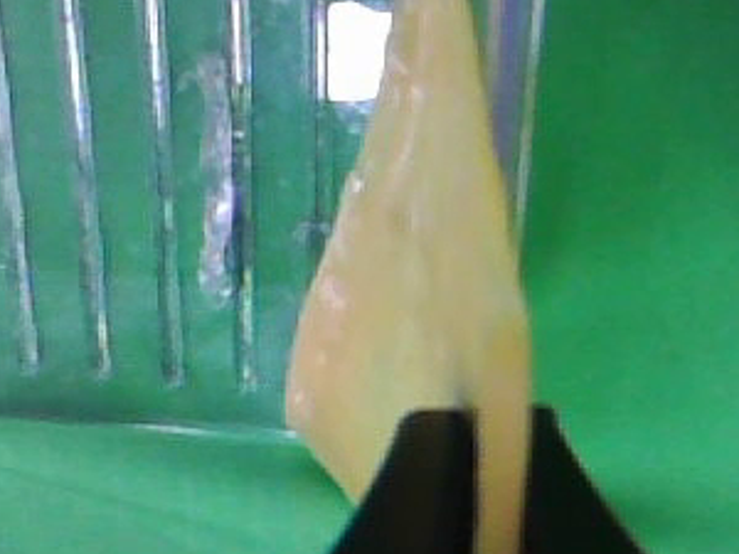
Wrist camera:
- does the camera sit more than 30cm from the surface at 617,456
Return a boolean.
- False
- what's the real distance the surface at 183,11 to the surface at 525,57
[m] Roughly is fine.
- About 0.04m.
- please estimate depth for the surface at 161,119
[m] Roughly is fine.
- 0.17m, roughly.
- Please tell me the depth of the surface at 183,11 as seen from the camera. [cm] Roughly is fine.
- Around 16cm.
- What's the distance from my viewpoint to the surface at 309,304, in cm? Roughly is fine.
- Depth: 18cm.
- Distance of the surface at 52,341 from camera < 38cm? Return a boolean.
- True
